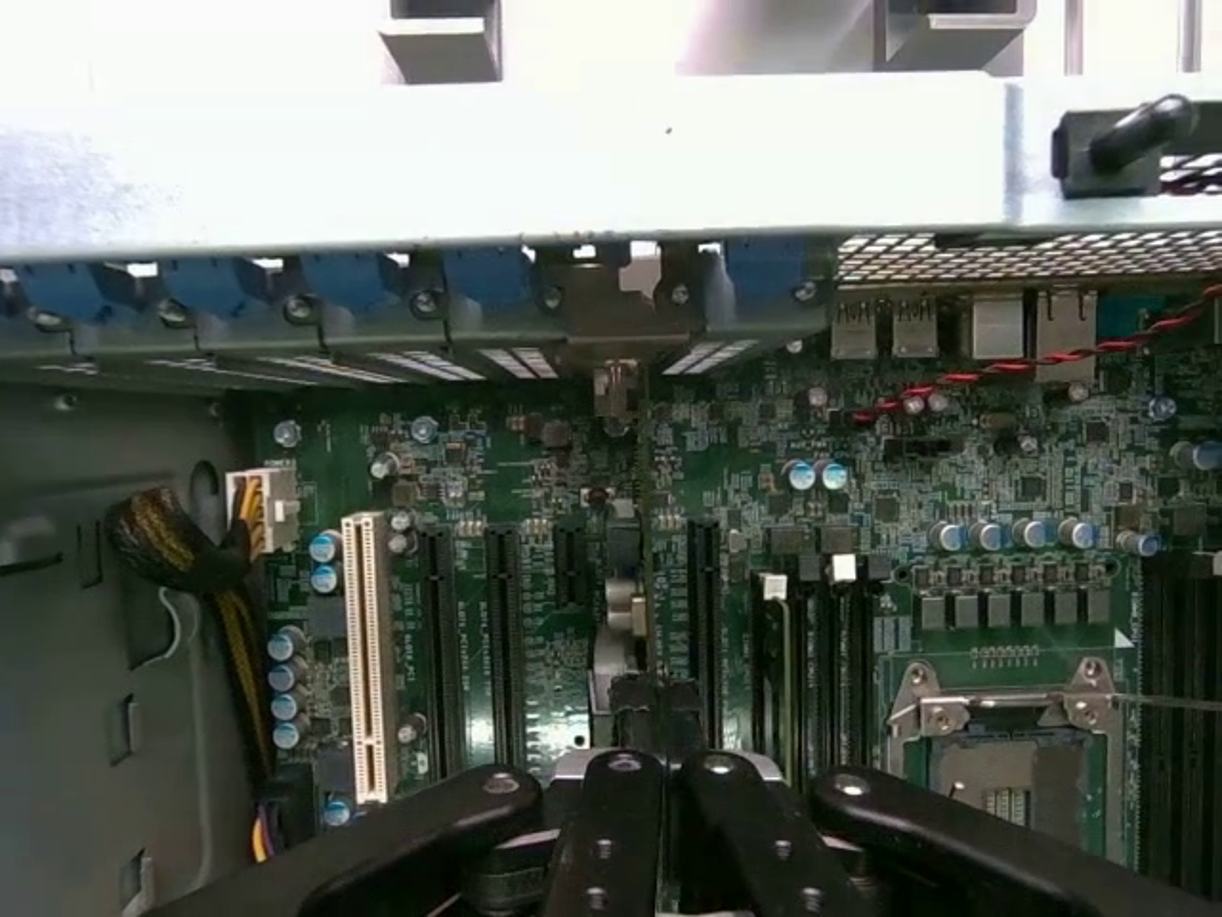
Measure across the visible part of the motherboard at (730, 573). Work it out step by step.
True size ≈ 27.3 cm
Opposite edges: (278, 552), (1144, 593)
Size in pixels = √((1144 − 278)² + (593 − 552)²) = 867 px
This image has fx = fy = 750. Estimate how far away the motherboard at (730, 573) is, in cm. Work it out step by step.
Distance from the camera = focal length × true size / size in pixels = 750 × 27.3 / 867 = 23.6 cm
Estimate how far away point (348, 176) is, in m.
0.079
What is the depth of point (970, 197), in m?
0.081
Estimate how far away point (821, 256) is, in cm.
11.6
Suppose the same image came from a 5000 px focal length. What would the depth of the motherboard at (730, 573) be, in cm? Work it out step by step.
Distance from the camera = focal length × true size / size in pixels = 5000 × 27.3 / 867 = 157.4 cm
